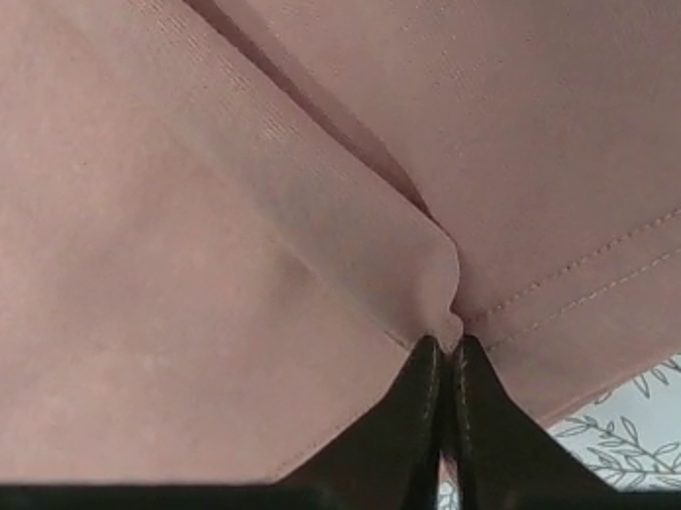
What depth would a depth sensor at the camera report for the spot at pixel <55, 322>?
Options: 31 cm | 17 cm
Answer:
17 cm
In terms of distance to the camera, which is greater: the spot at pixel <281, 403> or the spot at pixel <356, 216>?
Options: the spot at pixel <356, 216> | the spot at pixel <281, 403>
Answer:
the spot at pixel <281, 403>
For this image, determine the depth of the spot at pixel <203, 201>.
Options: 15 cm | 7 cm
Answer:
15 cm
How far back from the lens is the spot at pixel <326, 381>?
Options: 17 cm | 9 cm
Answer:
17 cm
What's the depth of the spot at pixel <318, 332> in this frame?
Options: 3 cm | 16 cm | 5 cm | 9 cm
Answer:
16 cm
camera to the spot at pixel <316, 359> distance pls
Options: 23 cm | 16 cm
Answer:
16 cm
